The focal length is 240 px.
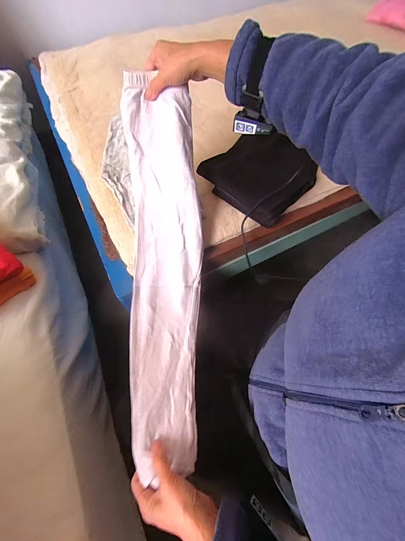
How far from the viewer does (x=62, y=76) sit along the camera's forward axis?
35.59 inches

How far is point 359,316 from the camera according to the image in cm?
19.2

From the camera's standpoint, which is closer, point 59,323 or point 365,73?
point 365,73

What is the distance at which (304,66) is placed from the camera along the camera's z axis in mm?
300

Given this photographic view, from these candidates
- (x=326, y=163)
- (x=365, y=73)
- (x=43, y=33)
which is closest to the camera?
(x=365, y=73)

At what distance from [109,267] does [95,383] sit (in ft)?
0.97

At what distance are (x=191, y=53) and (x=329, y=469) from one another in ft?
1.70

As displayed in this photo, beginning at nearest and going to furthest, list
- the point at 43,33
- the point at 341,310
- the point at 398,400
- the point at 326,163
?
the point at 398,400, the point at 341,310, the point at 326,163, the point at 43,33

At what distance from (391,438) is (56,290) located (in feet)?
2.21

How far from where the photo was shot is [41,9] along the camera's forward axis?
1106 mm

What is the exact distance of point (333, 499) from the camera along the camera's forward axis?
172mm

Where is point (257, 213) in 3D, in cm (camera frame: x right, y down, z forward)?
(12.0, -12.4, 51.9)

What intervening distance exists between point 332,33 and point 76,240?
1.65 metres

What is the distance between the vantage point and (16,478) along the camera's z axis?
1.186ft

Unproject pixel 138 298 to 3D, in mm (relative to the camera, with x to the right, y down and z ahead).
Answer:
(-129, 57, 479)

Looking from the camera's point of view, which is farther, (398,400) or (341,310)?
(341,310)

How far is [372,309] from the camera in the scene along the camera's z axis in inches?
7.30

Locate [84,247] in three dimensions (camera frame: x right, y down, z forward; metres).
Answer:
(-0.550, -0.105, 1.110)

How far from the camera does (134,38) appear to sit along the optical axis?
106.6 centimetres

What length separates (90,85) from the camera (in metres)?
0.83

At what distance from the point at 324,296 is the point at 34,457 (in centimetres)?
49.3

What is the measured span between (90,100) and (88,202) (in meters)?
0.46
